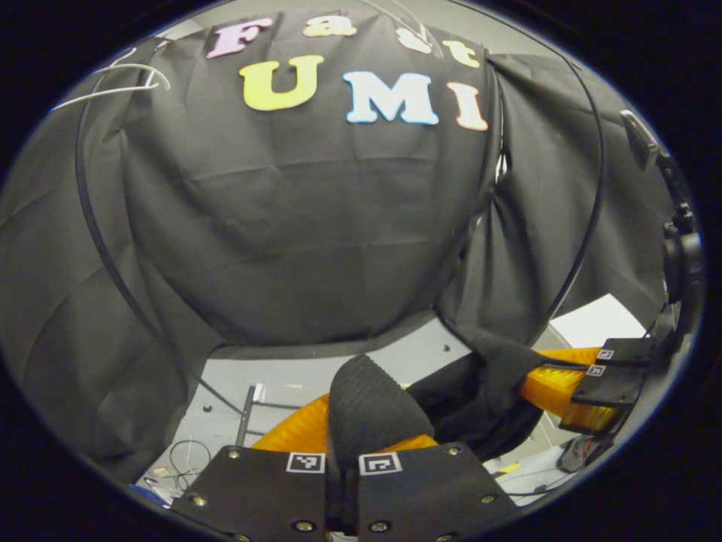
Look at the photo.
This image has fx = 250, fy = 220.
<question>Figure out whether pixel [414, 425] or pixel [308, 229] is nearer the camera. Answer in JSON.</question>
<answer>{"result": "pixel [414, 425]"}</answer>
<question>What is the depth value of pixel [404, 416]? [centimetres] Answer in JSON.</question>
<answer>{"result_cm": 9.1}</answer>
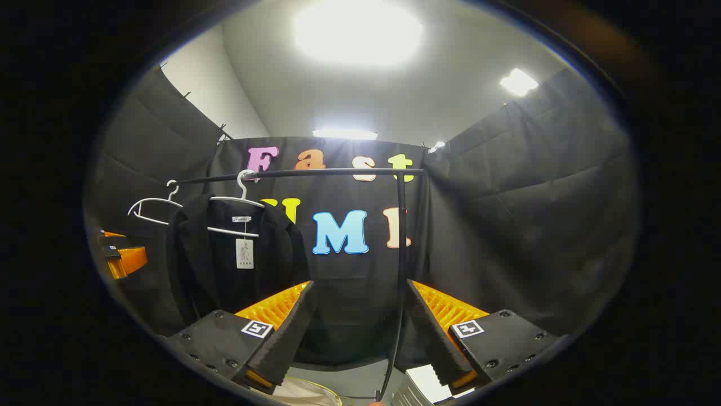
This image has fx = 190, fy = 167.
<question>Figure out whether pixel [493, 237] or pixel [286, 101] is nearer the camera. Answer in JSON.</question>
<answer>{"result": "pixel [493, 237]"}</answer>
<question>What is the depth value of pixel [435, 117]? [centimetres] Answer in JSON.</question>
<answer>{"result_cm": 253.3}</answer>
